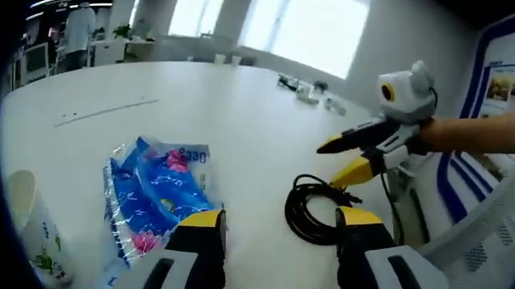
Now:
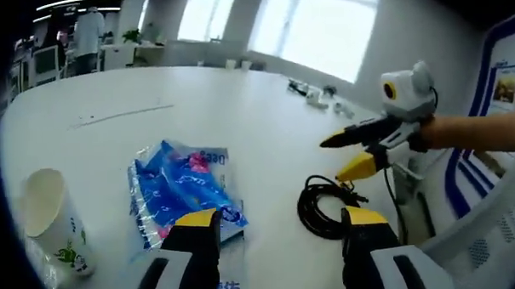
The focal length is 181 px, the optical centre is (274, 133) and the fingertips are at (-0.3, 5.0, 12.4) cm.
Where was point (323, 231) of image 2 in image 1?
[312, 236]
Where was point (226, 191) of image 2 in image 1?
[205, 193]
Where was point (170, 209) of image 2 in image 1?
[145, 213]
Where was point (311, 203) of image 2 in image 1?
[300, 205]
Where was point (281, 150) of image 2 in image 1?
[268, 148]
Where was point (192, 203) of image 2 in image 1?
[166, 208]
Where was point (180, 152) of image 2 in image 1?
[157, 150]
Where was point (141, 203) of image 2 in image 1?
[115, 206]
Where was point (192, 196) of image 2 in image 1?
[167, 200]
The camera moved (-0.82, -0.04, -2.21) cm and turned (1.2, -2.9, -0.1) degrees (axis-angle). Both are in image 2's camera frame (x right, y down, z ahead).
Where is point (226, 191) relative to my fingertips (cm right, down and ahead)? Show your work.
Same point in image 1: (205, 193)
Lens distortion: too large to triangulate
Depth by eye ≈ 21.0 cm
Right of the camera ≈ -6.0 cm
Down from the camera ≈ 7.2 cm
Offset = (right, down, depth) - fingertips = (-6.0, 7.2, 21.0) - (-0.3, 5.0, 12.4) = (-5.7, 2.2, 8.6) cm
If I closed now, would that point be between the fingertips? no
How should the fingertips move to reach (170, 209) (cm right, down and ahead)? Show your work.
Same point in image 1: (145, 213)
Lens distortion: too large to triangulate
Depth by eye ≈ 15.1 cm
Right of the camera ≈ -10.6 cm
Down from the camera ≈ 7.8 cm
Offset = (right, down, depth) - fingertips = (-10.6, 7.8, 15.1) - (-0.3, 5.0, 12.4) = (-10.3, 2.8, 2.7) cm
If I closed now, would that point be between the fingertips? no
